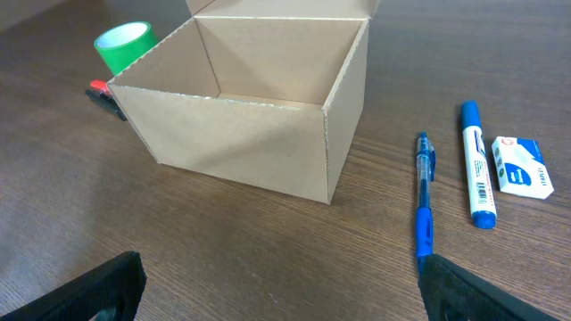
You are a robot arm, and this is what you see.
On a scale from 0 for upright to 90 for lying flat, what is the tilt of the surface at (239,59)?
3 deg
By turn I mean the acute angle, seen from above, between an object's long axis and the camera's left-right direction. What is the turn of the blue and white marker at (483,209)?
73 deg
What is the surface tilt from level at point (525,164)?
1 deg
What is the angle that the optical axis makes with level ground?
48 deg
